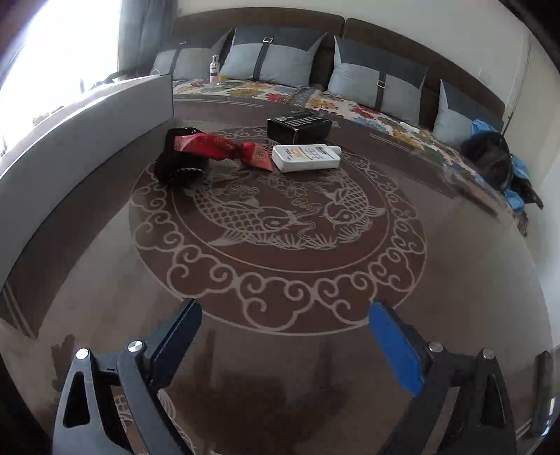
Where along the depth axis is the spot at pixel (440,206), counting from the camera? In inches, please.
The depth is 10.9 inches.
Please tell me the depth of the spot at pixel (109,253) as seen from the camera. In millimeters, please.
148 millimeters, roughly.
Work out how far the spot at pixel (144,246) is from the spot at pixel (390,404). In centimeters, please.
It comes to 23.3 centimeters.
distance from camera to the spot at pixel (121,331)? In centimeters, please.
Somewhere near 11.2 centimeters.
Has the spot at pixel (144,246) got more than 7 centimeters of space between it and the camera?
Yes.
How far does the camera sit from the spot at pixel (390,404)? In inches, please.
About 4.2 inches from the camera.
